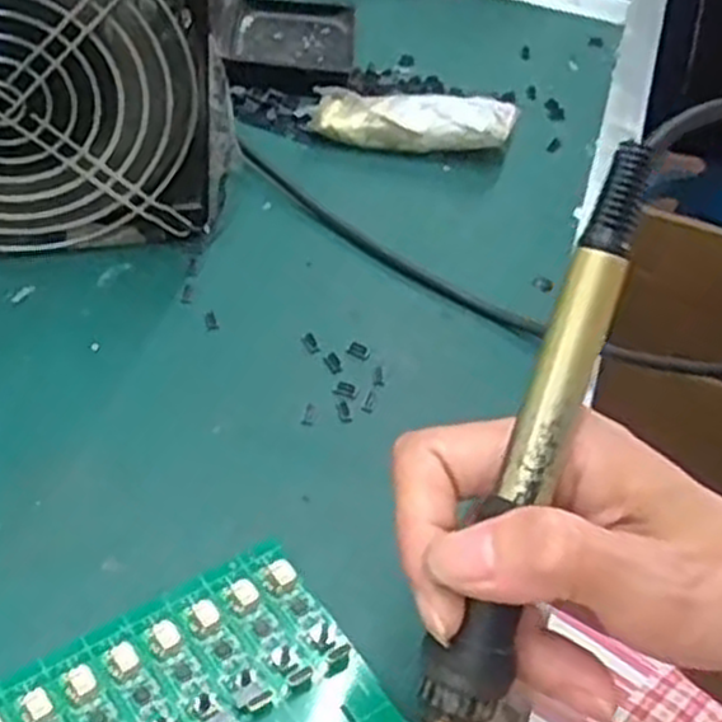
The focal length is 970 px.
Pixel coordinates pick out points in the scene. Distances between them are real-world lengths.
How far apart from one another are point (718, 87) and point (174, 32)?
0.74 m

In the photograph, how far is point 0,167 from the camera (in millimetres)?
364

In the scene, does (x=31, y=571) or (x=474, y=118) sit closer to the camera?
(x=31, y=571)

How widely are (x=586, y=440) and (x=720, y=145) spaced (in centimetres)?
90.3

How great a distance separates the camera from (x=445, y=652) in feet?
0.75

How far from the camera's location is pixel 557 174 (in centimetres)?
47.8

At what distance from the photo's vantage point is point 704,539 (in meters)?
0.24

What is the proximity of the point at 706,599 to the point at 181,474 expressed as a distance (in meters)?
0.18

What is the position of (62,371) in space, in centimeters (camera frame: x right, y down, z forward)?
(-11.4, 0.4, 36.1)

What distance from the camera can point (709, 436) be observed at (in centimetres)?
106.2

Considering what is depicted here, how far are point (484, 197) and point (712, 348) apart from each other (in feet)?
2.09

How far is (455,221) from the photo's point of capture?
1.464 feet

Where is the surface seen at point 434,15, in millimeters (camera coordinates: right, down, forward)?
(40, -191, 554)

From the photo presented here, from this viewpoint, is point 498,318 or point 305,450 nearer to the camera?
point 305,450

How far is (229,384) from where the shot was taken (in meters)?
0.37

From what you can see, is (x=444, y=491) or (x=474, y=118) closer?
(x=444, y=491)

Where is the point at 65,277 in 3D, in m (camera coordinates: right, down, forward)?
(-0.122, -0.034, 0.393)

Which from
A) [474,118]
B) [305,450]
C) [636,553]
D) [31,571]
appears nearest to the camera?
[636,553]

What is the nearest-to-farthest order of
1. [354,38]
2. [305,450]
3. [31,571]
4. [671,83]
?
[31,571]
[305,450]
[354,38]
[671,83]

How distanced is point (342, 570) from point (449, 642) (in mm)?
96

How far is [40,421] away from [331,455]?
107 millimetres

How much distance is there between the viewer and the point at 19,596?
0.30 meters

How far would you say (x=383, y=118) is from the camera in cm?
46.1
